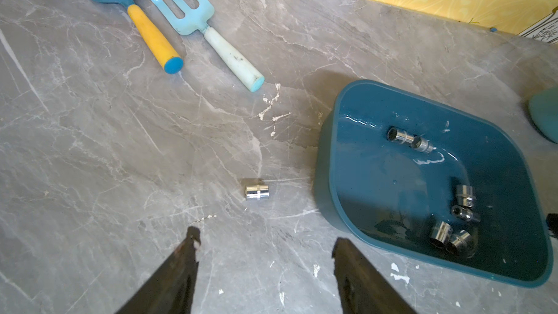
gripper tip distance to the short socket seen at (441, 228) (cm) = 26.3
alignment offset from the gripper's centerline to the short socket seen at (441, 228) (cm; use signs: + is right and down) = [21.0, 11.6]
